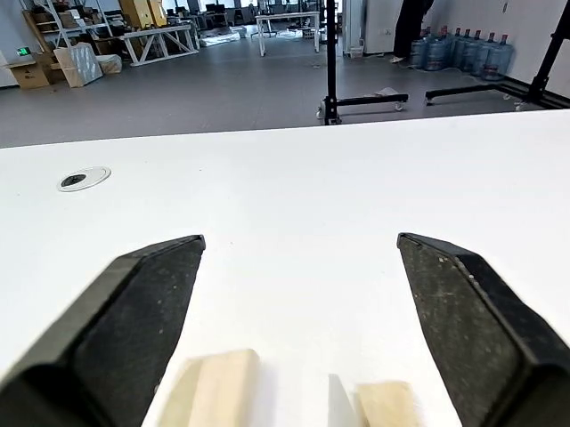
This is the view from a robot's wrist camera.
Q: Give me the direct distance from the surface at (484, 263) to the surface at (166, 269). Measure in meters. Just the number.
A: 0.083
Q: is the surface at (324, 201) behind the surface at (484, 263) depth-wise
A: Yep
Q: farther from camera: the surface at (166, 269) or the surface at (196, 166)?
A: surface at (196, 166)
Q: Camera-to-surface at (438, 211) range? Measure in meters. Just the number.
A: 0.239
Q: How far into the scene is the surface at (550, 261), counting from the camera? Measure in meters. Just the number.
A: 0.188
